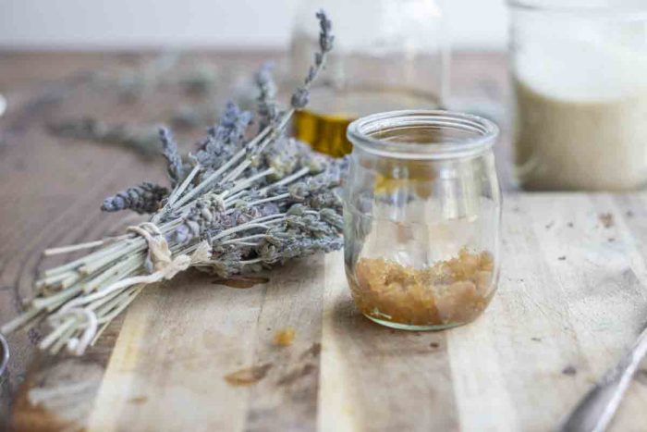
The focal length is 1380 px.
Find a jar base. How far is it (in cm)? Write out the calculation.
Position in the image: (413, 326)
Edges: (362, 314), (467, 323)
Apparent span = √((467 − 362)² + (323 − 314)²) = 105 px
Physical span ≈ 4.4 cm
Distance = focal length × physical span ÷ apparent span = 1380 × 4.4 ÷ 105 = 57.8 cm
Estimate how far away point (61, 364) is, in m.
0.56
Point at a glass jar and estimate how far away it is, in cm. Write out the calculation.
Position in the image: (421, 217)
Edges: (421, 110), (421, 328)
Apparent span = 328 − 110 = 218 px
Physical span ≈ 9.3 cm
Distance = focal length × physical span ÷ apparent span = 1380 × 9.3 ÷ 218 = 58.9 cm
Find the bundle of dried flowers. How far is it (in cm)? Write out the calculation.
Position in the image: (201, 217)
Edges: (2, 331), (332, 43)
Apparent span = √((332 − 2)² + (331 − 43)²) = 438 px
Physical span ≈ 19.7 cm
Distance = focal length × physical span ÷ apparent span = 1380 × 19.7 ÷ 438 = 62.1 cm
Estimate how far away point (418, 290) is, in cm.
57.1
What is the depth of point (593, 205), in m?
0.73
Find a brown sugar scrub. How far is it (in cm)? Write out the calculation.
Position in the image: (424, 290)
Edges: (352, 294), (493, 287)
Apparent span = √((493 − 352)² + (294 − 287)²) = 141 px
Physical span ≈ 5.9 cm
Distance = focal length × physical span ÷ apparent span = 1380 × 5.9 ÷ 141 = 57.7 cm
